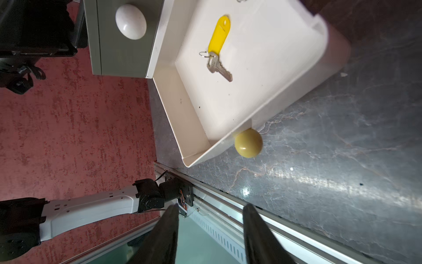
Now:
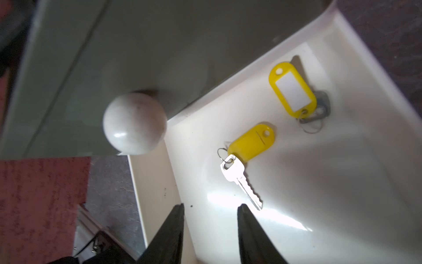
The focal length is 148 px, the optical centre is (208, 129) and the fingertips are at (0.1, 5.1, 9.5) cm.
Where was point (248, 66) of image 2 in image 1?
out of view
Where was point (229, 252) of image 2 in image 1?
[222, 121]
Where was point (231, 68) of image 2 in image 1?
out of view
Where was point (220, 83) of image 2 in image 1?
out of view
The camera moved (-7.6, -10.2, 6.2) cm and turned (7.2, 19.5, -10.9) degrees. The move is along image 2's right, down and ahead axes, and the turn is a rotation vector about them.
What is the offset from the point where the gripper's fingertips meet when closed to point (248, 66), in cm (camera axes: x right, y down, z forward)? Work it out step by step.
In image 1: out of view, so can't triangulate
Estimated depth ≈ 8.0 cm
Right of the camera ≈ 2.2 cm
Down from the camera ≈ -3.1 cm
From the fingertips = (right, down, depth) - fingertips = (2.2, -3.1, 8.0) - (0.1, 5.1, 9.5) = (2.1, -8.2, -1.5) cm
Between the fingers? no
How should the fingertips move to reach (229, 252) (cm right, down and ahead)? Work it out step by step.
In image 1: (222, 121)
Lens distortion: small, but non-square pixels can throw off triangulation
Estimated depth ≈ 15.3 cm
Right of the camera ≈ 2.2 cm
Down from the camera ≈ 11.9 cm
From the fingertips = (right, down, depth) - fingertips = (2.2, 11.9, 15.3) - (0.1, 5.1, 9.5) = (2.1, 6.8, 5.8) cm
Between the fingers? no
